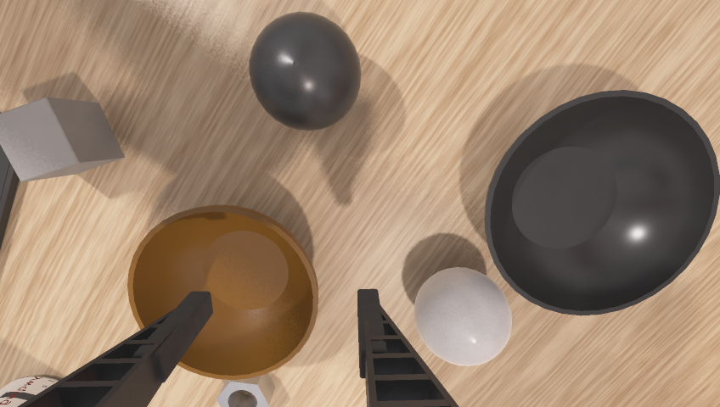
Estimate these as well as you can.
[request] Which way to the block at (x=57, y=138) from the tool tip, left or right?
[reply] left
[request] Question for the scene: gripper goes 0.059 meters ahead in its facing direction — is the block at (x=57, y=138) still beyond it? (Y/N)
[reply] N
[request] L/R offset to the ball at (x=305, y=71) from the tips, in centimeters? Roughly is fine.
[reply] right: 1 centimeter
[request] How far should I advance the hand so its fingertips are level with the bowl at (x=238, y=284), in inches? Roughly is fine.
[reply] 3 inches
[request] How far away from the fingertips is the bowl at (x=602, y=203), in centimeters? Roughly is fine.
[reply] 20 centimeters
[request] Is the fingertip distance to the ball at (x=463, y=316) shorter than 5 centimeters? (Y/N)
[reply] N
